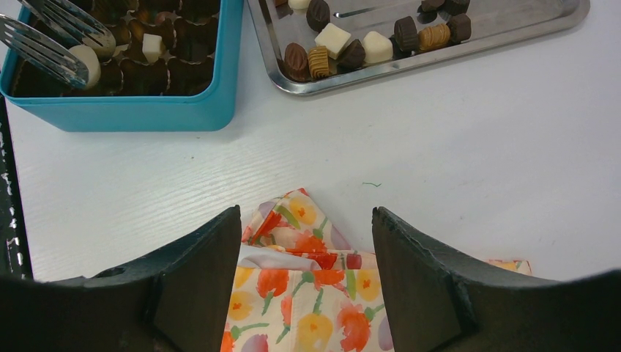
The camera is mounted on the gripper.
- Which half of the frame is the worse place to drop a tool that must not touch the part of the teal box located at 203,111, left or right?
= left
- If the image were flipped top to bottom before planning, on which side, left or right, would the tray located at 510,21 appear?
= right
